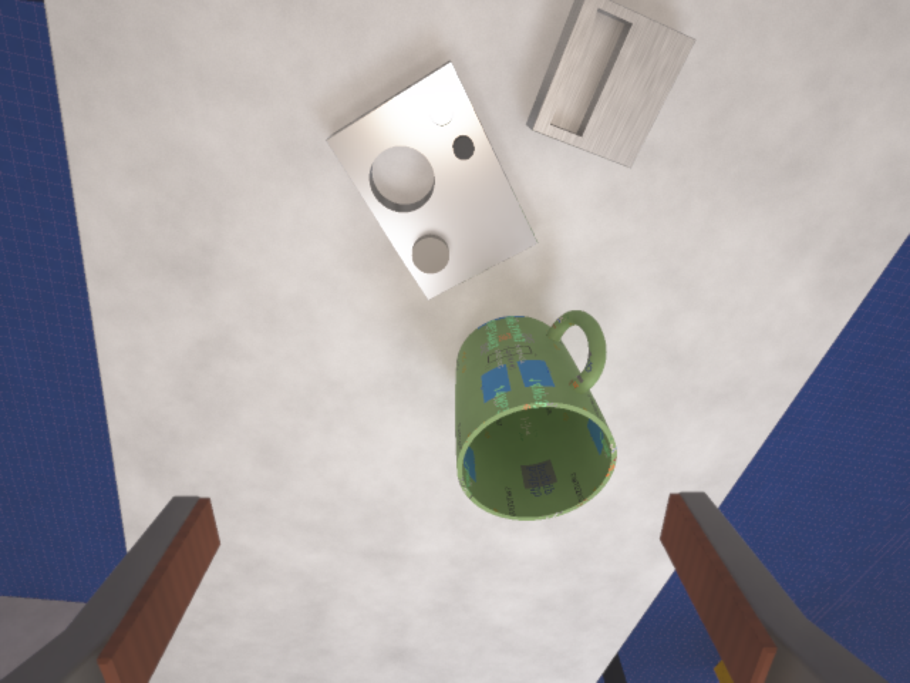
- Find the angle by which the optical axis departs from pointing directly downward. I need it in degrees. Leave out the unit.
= 31
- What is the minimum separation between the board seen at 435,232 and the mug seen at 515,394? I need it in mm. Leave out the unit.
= 42
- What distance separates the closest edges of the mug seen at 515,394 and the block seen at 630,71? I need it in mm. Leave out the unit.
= 87
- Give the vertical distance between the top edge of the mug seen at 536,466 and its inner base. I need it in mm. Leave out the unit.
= 104
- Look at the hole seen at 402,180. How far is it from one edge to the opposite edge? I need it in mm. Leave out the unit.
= 38
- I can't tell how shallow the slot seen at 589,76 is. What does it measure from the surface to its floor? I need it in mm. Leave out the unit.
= 12
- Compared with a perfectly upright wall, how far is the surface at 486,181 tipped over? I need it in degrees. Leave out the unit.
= 90
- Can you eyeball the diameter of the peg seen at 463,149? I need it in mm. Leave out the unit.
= 12
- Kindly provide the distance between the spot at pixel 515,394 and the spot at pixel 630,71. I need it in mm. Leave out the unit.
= 181
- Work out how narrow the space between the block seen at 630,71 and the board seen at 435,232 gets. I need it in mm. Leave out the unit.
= 23
